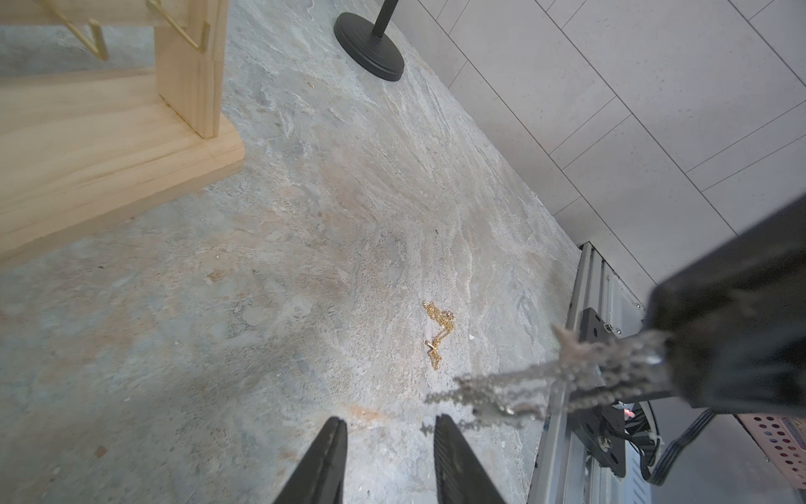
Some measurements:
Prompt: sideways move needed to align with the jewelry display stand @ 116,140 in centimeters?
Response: 15.8 cm left

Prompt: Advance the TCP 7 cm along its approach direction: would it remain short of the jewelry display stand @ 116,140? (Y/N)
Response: Y

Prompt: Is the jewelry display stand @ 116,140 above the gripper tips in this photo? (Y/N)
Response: Y

